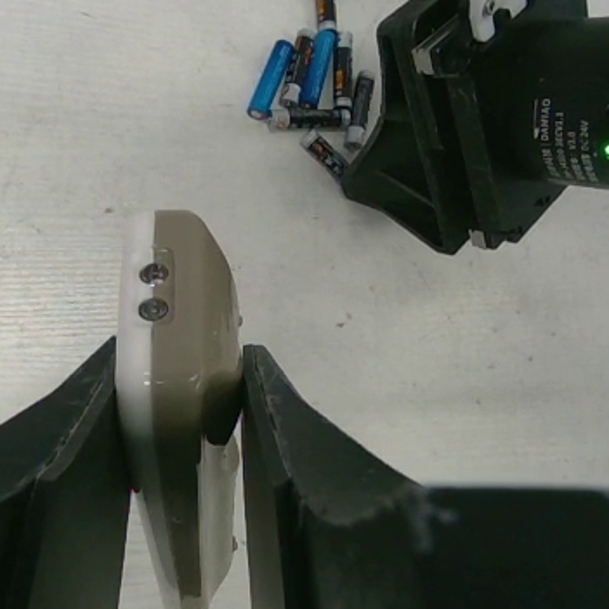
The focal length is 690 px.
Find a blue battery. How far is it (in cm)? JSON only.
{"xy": [271, 80], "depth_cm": 34.0}
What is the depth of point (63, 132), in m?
0.321
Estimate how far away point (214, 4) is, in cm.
35.1
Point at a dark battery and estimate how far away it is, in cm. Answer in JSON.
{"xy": [287, 115], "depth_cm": 33.9}
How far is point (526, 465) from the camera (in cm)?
34.7
